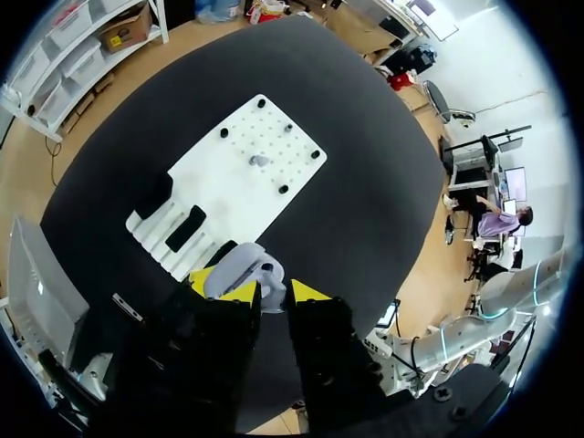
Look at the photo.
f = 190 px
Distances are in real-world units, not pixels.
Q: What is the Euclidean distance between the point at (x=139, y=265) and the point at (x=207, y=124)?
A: roughly 235 millimeters
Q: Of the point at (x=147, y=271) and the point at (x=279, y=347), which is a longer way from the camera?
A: the point at (x=279, y=347)
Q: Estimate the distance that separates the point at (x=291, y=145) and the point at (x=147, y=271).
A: roughly 291 millimeters
